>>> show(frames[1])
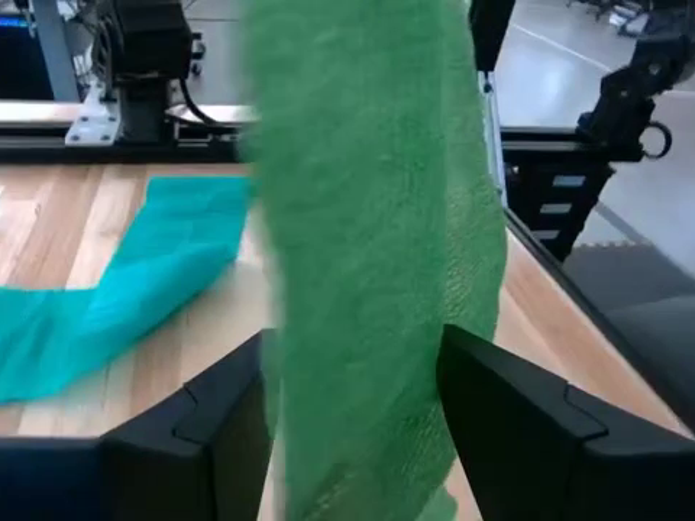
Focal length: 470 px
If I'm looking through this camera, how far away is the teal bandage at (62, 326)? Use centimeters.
30.9
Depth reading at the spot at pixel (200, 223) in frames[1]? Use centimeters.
42.7
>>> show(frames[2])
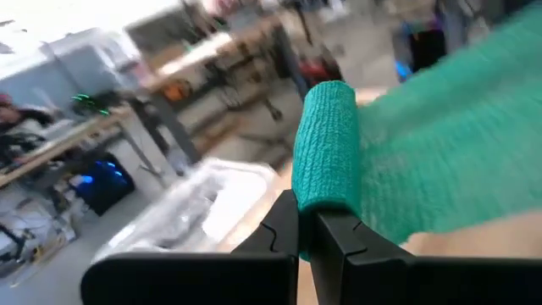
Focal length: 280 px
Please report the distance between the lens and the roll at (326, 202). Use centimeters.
8.6
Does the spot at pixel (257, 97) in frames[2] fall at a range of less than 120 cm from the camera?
no
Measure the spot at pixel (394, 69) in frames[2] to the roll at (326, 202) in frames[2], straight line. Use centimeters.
307.7
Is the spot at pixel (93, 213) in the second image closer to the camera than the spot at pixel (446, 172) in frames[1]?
no
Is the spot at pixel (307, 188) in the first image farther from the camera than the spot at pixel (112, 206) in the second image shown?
no
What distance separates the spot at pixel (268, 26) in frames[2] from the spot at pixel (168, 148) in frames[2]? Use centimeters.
125.0
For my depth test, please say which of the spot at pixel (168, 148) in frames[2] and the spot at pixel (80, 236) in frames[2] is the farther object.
spot at pixel (80, 236) in frames[2]
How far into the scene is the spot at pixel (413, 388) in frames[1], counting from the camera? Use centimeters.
9.9
